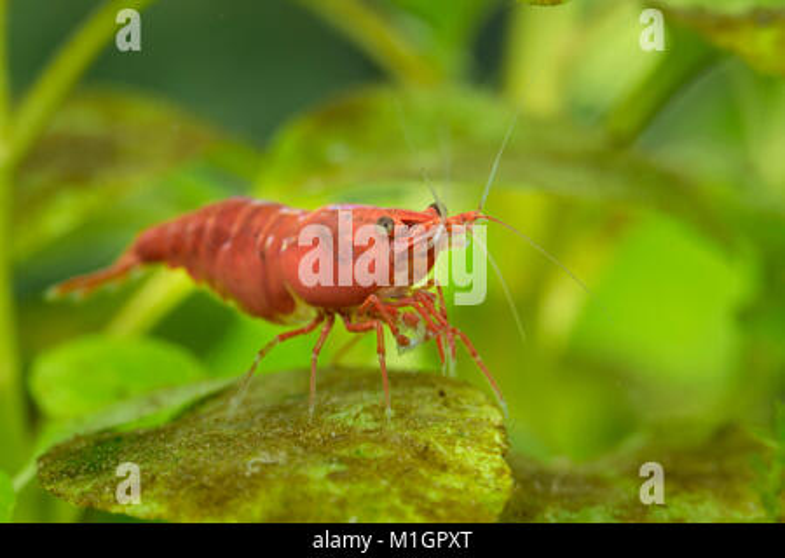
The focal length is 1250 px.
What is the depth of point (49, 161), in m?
0.091
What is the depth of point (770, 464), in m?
0.066
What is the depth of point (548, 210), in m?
0.100
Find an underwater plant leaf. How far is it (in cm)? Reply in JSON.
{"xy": [304, 454], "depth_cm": 5.7}
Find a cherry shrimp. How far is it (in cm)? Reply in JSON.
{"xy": [276, 279], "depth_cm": 7.0}
